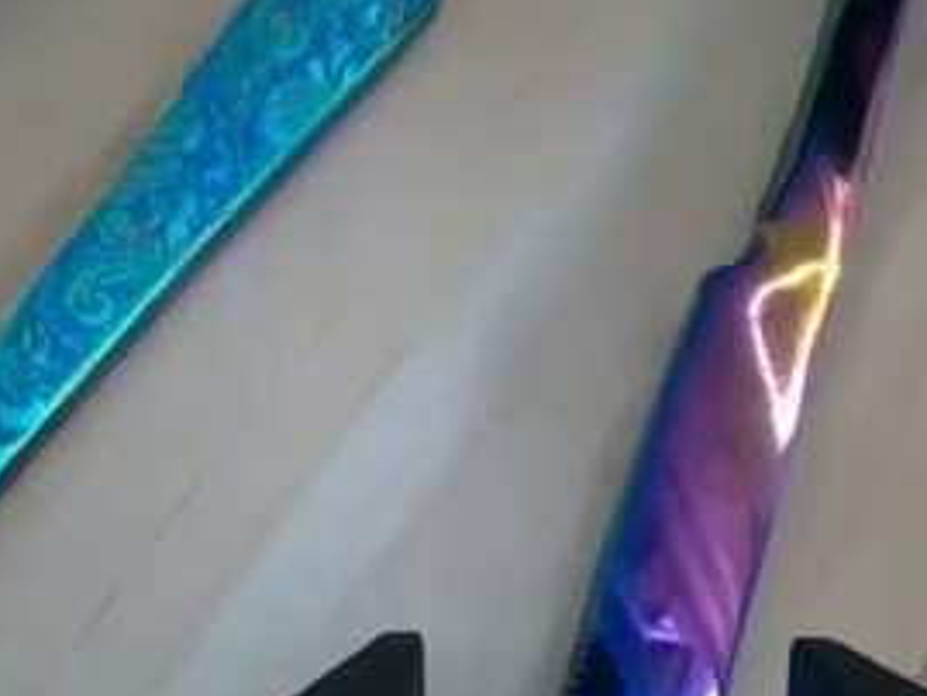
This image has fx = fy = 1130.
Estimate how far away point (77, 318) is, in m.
0.126
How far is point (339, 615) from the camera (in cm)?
12.7
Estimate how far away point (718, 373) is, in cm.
13.8
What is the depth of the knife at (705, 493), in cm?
14.0
